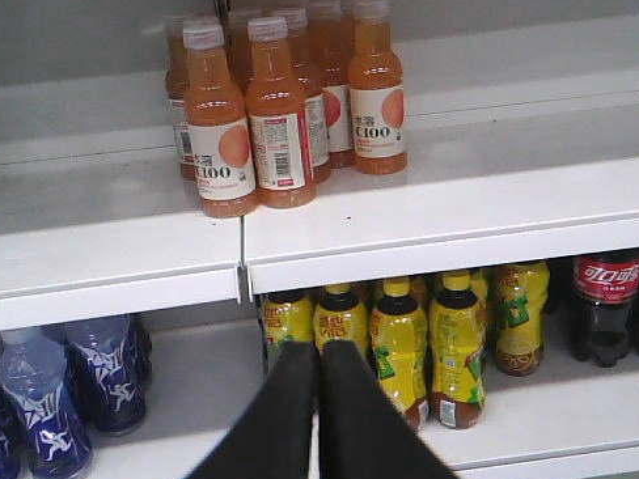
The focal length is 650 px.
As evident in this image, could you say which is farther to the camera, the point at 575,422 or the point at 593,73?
the point at 593,73

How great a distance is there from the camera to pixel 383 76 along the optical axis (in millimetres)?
731

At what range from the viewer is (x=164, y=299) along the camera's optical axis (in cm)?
60.6

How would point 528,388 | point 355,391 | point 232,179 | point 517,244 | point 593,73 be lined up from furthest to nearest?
point 593,73 > point 528,388 > point 232,179 > point 517,244 > point 355,391

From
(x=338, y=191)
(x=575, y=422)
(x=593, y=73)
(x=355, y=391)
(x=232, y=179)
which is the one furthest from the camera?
(x=593, y=73)

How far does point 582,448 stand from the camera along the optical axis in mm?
759

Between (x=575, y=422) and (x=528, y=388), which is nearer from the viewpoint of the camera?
(x=575, y=422)

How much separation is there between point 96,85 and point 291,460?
0.862 m

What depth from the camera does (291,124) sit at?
2.204ft

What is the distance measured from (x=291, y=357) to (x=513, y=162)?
2.349 ft

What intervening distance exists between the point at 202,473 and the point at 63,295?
56.1 centimetres

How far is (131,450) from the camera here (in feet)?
2.686

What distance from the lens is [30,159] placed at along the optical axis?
2.895ft

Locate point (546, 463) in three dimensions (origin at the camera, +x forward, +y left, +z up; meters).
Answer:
(0.747, -0.258, -0.256)

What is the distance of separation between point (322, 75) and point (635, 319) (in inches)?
20.78

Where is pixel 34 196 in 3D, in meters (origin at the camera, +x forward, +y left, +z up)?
(0.805, 0.353, 0.053)

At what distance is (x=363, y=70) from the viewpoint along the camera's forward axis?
0.734 metres

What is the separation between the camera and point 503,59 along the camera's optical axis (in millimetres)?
897

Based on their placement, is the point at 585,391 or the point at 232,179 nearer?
the point at 232,179

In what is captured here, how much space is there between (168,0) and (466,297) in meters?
0.523

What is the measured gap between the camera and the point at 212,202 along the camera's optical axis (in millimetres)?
699

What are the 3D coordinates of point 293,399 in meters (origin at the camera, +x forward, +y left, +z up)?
(0.093, 0.004, -0.023)

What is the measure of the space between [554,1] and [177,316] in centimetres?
71.7
